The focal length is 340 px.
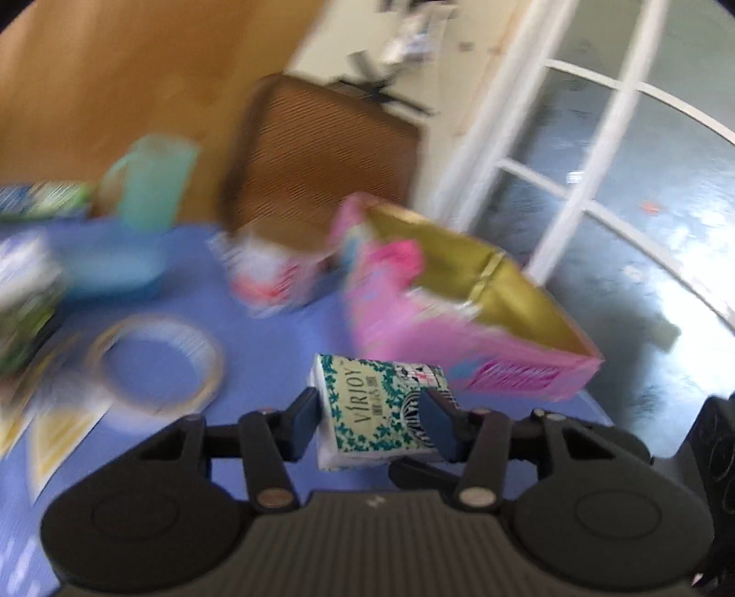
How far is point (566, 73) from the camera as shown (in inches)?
19.10

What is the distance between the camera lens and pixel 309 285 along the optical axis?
295 millimetres

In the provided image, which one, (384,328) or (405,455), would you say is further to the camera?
(384,328)

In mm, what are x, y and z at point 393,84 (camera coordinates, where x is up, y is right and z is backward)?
(385, 31, -477)

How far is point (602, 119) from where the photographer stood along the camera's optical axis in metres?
0.452

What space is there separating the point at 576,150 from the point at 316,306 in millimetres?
560

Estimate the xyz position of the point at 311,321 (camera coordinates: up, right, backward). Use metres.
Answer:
(-0.006, -0.055, -0.292)

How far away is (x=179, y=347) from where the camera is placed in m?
0.205

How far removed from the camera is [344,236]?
40.6 cm

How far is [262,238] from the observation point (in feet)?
0.919

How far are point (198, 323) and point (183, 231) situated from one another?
182mm

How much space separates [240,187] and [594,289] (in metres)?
0.573

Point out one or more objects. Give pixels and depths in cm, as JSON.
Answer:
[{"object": "green mug", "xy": [152, 183], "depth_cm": 28.5}, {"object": "bench", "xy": [275, 331], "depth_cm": 26.4}, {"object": "blue case", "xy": [115, 266], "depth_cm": 19.6}, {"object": "open pink box", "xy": [459, 331], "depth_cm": 24.8}, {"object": "small can", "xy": [271, 275], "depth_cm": 27.1}, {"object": "brown tray", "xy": [321, 152], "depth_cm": 45.6}]

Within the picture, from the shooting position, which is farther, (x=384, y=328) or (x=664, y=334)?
(x=664, y=334)

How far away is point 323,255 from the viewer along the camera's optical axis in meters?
0.296

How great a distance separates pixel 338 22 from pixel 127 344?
48.7 centimetres

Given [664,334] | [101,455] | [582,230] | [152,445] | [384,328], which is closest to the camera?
[152,445]

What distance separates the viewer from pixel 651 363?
0.417 m
